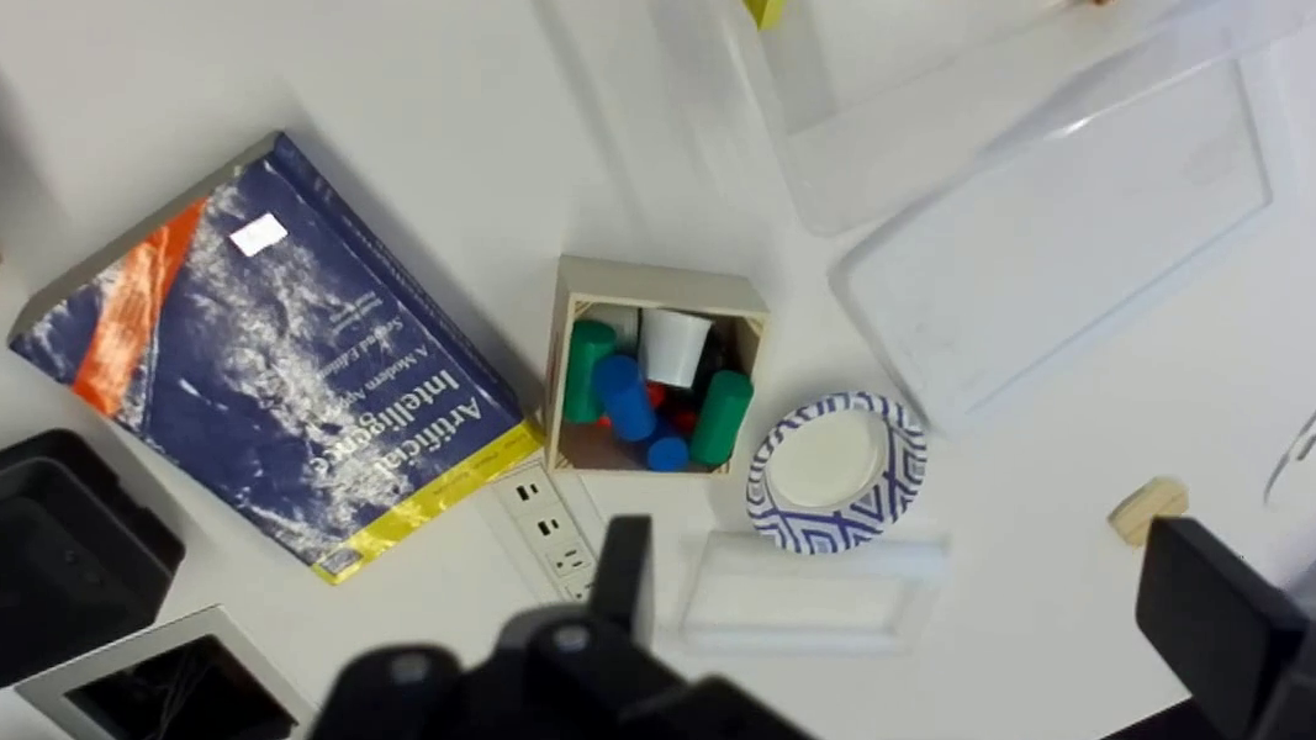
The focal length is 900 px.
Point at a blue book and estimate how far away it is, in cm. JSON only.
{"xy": [286, 345], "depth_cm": 53.5}
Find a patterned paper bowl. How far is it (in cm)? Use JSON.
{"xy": [835, 539], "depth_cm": 77.0}
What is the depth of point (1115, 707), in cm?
107.1
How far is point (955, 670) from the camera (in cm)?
95.3
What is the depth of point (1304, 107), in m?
0.675
